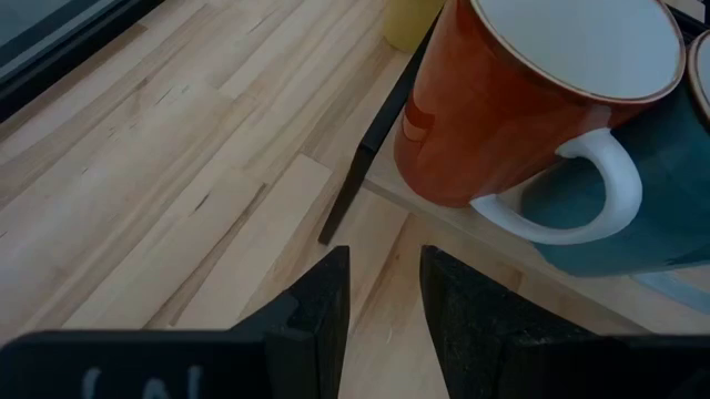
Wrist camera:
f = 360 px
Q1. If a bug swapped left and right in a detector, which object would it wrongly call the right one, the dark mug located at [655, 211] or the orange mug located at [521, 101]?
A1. The orange mug

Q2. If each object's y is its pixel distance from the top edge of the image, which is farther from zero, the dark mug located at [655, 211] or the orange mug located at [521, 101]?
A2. The dark mug

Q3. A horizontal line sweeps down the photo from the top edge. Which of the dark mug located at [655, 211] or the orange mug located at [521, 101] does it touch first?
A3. The orange mug

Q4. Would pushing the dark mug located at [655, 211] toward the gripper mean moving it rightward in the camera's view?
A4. No

